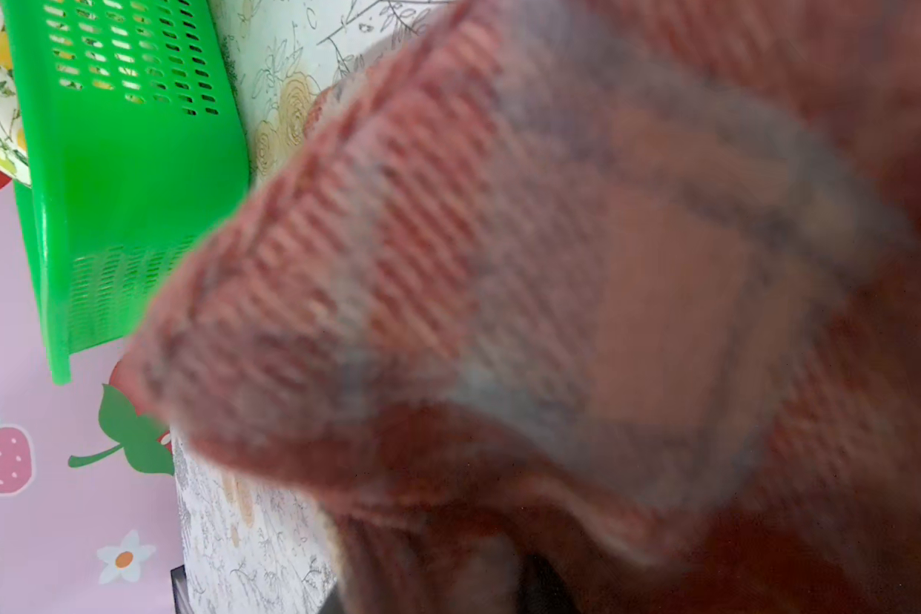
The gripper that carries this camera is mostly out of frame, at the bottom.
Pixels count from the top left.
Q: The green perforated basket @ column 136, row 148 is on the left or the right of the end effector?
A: left
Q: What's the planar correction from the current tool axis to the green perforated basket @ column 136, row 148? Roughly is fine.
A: left 14 centimeters, up 5 centimeters
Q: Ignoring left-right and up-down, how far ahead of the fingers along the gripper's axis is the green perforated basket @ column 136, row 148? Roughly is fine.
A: approximately 17 centimeters
